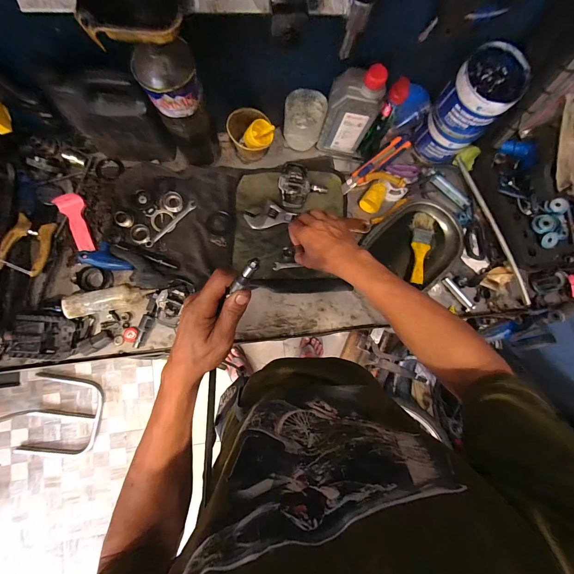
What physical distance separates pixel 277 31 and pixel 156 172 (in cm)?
29.5

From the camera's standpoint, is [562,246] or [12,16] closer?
[12,16]

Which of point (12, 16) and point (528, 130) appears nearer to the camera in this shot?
point (12, 16)

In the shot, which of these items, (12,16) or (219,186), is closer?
(12,16)

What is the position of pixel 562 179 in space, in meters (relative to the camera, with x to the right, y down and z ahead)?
(0.498, -0.195, 0.533)

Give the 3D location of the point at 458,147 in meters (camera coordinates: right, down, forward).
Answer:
(0.321, -0.262, 0.552)

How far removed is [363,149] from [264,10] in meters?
0.298

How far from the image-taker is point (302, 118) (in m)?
0.569

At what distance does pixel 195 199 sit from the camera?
54.1cm

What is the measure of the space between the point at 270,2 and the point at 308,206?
0.970 ft

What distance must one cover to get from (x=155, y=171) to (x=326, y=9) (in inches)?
13.81

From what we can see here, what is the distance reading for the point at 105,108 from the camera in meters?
0.418

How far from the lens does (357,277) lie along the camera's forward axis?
45.5 cm

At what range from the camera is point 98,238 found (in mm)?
539

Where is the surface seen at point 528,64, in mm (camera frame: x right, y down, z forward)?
(364, -335, 445)

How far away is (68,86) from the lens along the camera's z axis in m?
0.386

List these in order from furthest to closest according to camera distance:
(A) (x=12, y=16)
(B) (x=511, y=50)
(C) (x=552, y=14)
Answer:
(B) (x=511, y=50) → (C) (x=552, y=14) → (A) (x=12, y=16)

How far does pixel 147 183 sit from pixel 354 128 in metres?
0.389

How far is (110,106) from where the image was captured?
0.416 metres

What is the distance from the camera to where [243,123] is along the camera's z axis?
522 millimetres

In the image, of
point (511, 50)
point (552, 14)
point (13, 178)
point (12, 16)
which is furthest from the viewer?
point (13, 178)

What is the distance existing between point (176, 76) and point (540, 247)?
66.9 cm

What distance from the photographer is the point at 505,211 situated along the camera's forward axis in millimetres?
574
